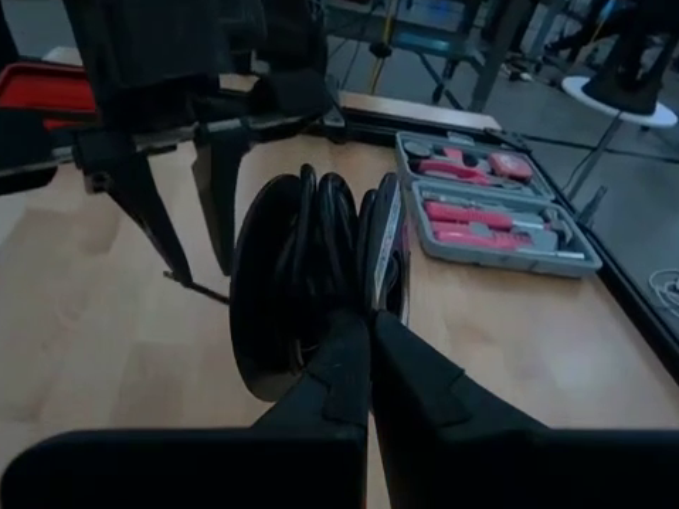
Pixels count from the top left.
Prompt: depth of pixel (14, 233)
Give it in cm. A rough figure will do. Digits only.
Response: 39

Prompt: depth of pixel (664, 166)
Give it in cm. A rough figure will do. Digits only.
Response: 307

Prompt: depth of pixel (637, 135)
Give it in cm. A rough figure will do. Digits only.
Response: 346

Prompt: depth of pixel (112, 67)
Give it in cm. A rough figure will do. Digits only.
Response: 20

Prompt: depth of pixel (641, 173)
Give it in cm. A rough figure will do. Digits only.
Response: 291

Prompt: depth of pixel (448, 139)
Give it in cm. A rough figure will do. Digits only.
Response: 67

